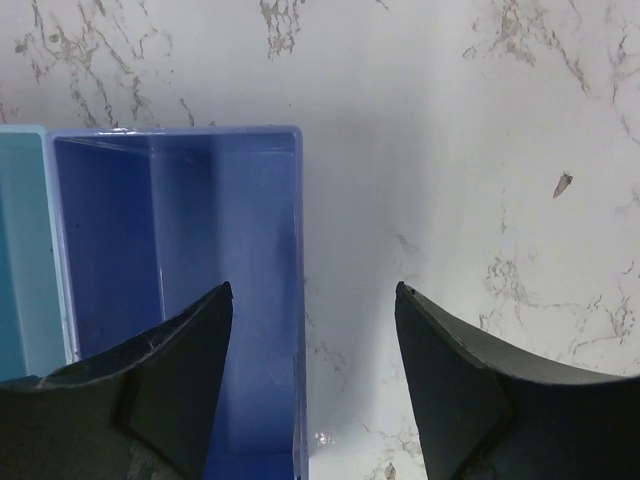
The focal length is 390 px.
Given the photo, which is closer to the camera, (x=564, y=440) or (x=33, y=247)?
(x=564, y=440)

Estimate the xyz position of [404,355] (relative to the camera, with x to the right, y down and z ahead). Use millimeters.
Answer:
(30, 40, 135)

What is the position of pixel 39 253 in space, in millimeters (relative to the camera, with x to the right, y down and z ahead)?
(-138, 6, 191)

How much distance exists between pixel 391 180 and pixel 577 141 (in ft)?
0.294

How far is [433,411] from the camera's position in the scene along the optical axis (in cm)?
10.1

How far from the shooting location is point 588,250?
19.2 cm

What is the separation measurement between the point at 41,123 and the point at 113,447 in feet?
0.583

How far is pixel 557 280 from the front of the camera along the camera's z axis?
19.4cm

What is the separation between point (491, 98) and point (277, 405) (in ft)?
0.605

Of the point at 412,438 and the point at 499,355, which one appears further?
the point at 412,438

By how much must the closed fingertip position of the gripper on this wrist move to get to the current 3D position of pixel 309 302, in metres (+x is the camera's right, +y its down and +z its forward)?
(-0.002, 0.010, 0.047)

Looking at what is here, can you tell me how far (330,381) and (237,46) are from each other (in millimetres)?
169

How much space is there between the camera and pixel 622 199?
0.187 m

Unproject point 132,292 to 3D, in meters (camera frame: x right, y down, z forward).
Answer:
(-0.079, 0.022, 0.165)

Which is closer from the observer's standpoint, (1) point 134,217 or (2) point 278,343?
(1) point 134,217

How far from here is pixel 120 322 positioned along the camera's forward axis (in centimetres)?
15.3

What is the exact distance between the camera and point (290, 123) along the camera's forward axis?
182 millimetres

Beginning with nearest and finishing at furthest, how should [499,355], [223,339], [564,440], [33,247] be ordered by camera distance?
[564,440] < [499,355] < [223,339] < [33,247]

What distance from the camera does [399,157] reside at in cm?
18.4

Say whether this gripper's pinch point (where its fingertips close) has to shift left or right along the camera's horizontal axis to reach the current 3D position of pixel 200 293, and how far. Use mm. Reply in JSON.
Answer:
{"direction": "left", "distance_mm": 56}

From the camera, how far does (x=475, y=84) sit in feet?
0.587

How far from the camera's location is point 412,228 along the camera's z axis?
0.190 m

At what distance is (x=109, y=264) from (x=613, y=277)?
23.1 centimetres

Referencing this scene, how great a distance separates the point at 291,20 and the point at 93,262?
0.132m

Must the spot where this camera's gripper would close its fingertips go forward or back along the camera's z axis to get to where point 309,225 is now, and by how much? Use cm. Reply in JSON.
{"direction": "forward", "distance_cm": 4.1}

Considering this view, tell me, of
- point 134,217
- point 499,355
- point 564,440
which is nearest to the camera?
point 564,440

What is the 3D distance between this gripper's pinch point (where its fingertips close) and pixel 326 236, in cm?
4.8
